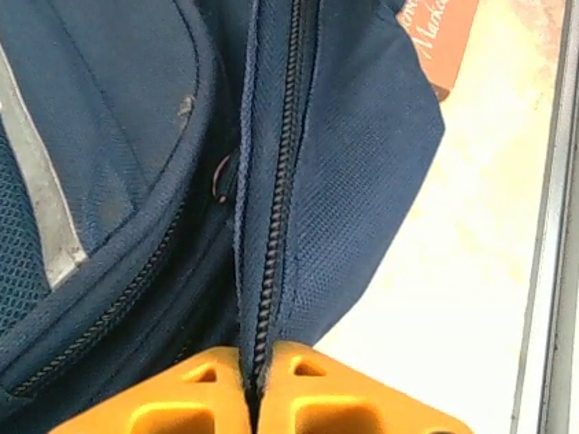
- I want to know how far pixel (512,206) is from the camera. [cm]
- Somewhere near 32.2 cm.
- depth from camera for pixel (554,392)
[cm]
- Looks like 27.8 cm.
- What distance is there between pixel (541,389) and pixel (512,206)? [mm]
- Somewhere around 101 mm.
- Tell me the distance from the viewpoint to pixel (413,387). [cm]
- It's roughly 25.9 cm from the lens.
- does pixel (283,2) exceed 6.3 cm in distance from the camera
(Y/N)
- Y.
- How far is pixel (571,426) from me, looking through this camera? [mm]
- The depth is 271 mm.
